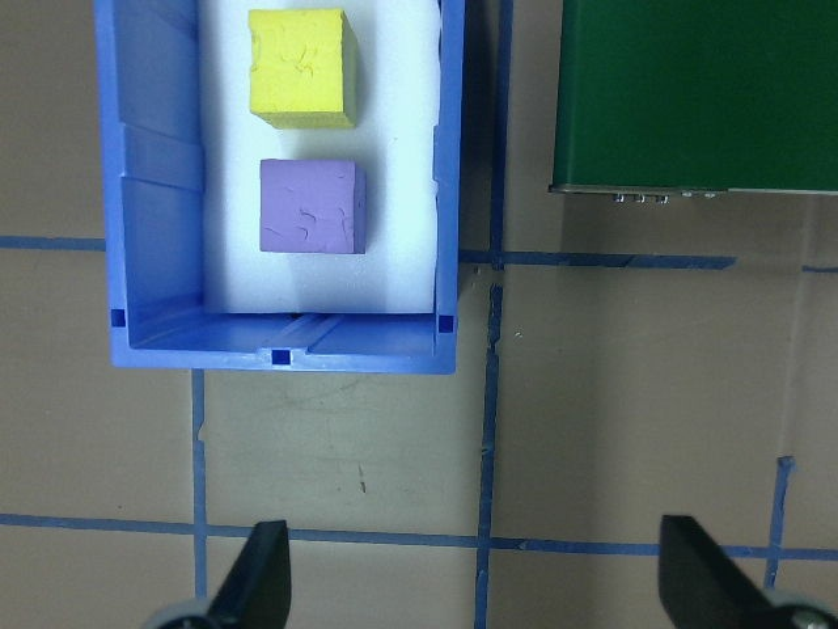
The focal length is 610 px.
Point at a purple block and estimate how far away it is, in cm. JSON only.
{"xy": [312, 199], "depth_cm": 38.4}
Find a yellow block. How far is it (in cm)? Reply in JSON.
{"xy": [304, 71], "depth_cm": 37.4}
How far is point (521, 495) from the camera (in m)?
0.504
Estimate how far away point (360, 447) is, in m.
0.504
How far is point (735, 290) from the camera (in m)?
0.472
